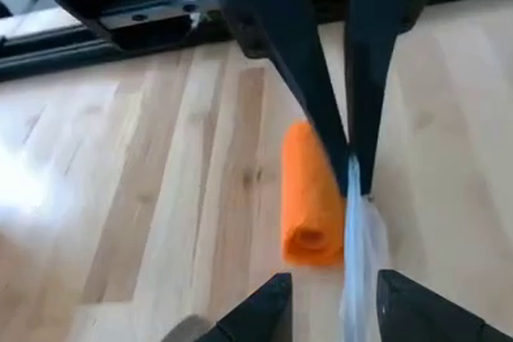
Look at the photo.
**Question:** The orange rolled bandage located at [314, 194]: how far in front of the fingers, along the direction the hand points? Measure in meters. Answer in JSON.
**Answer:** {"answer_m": 0.171}

